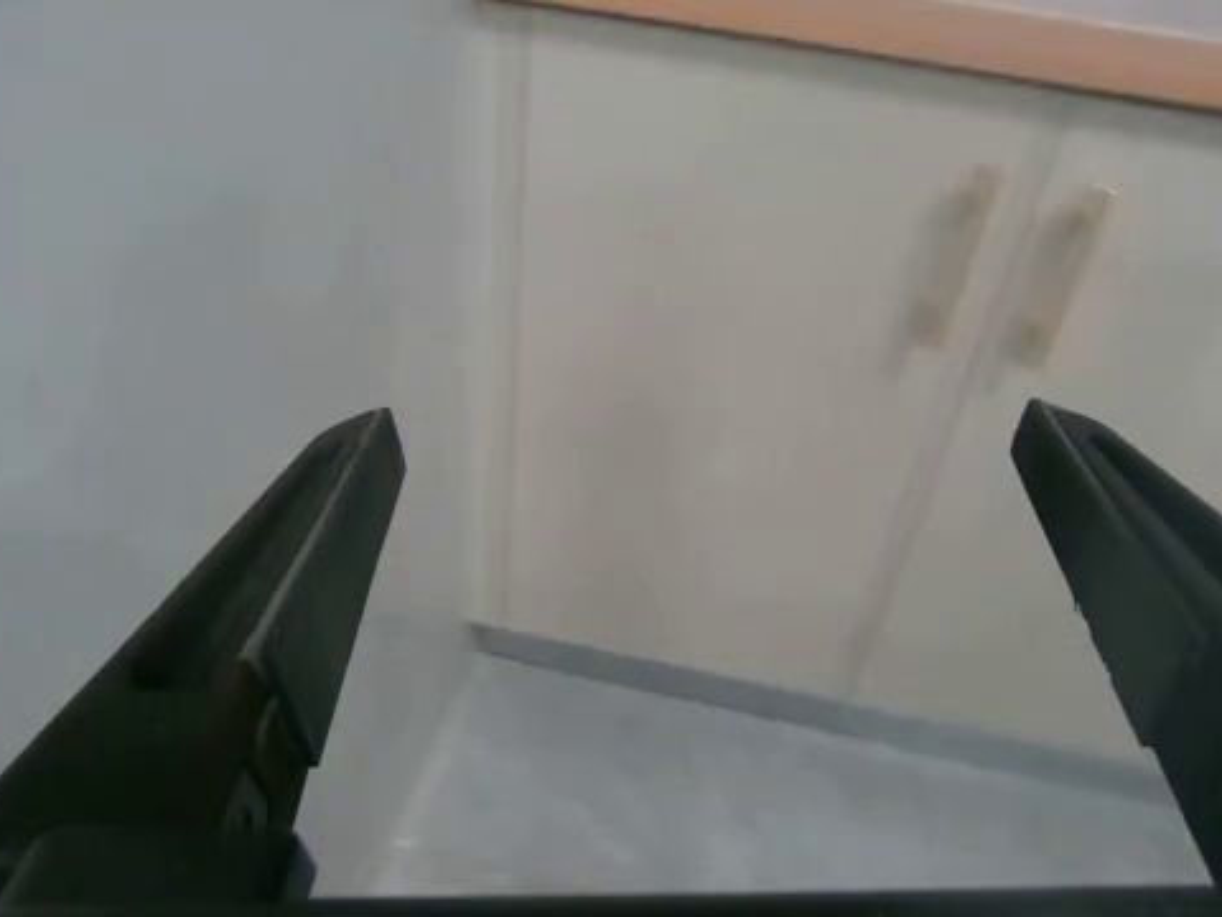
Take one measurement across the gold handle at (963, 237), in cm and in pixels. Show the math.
Real size: about 14.7 cm
Endpoints: (927, 345), (988, 166)
Size in pixels = sqrt((988 - 927)^2 + (345 - 166)^2) = 189 px
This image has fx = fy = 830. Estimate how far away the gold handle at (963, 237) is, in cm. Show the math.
Distance from the camera = focal length * real size / size in pixels = 830 * 14.7 / 189 = 64.6 cm
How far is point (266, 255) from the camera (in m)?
0.500
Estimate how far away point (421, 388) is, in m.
0.720
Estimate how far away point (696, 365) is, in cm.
74.6
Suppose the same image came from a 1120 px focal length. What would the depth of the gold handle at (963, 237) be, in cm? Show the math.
Distance from the camera = focal length * real size / size in pixels = 1120 * 14.7 / 189 = 87.1 cm
